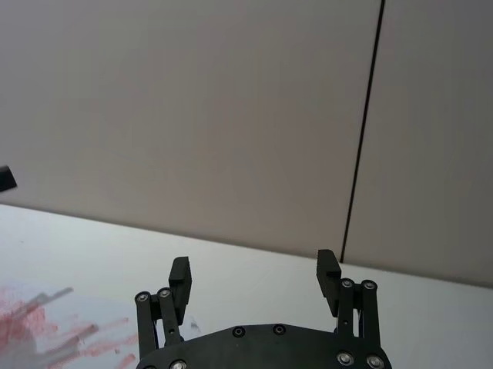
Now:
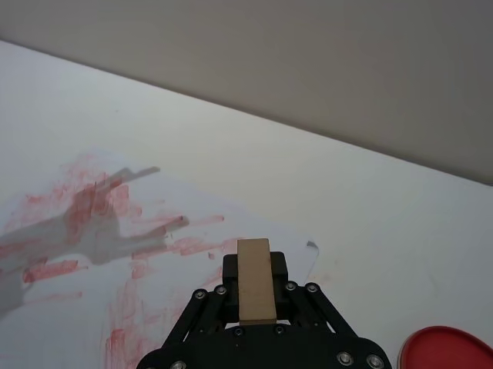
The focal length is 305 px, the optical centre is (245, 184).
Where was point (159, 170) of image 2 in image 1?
[72, 289]
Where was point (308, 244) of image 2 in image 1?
[192, 325]
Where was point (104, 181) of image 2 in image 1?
[20, 308]
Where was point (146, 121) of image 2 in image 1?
[60, 249]
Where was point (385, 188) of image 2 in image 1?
[247, 274]
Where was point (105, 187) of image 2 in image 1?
[21, 314]
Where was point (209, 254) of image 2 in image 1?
[116, 350]
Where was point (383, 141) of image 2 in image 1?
[245, 239]
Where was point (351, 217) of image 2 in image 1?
[223, 299]
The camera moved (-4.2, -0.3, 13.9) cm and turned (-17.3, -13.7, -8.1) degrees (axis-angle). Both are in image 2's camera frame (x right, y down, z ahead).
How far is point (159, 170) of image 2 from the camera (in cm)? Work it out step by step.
Same point in image 1: (72, 289)
Lens distortion: small
Corrected for the turn = (72, 289) rotated by (17.3, 13.7, 8.1) degrees = (158, 171)
Parallax in x = 158 − 159 = -1 px, too small to triangulate
Depth ≈ 34.1 cm
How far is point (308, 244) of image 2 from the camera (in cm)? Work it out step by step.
Same point in image 1: (192, 325)
Lens distortion: small
Corrected for the turn = (192, 325) rotated by (17.3, 13.7, 8.1) degrees = (256, 220)
Parallax in x = 256 − 308 = -52 px
Pixels from centre = 256 − 245 = 11 px
Depth = (focal length × move right − pixels from centre × move ahead) ÷ parallax = (305 × (-4.2) − 11 × 13.9) ÷ (-52) = (-1281 − 152.9) ÷ (-52) = -1433.9 ÷ (-52) = 27.6 cm
